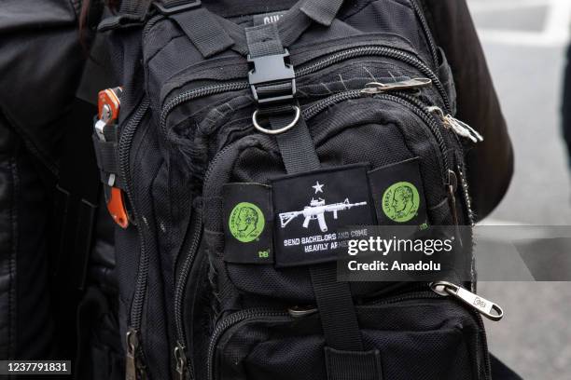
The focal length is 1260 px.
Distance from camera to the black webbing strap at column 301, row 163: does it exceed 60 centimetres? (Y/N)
Y.

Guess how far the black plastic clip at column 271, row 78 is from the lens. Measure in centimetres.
The range from the camera to the black plastic clip at column 271, row 78 is 93.5 centimetres.

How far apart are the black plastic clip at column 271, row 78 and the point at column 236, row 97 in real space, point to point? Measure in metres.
The real-world distance between the black plastic clip at column 271, row 78 and the point at column 236, row 97 is approximately 0.031 metres.

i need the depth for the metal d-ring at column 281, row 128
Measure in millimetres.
The distance from the camera to the metal d-ring at column 281, row 128 is 920 millimetres.

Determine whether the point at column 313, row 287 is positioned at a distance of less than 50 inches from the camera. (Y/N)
Y.

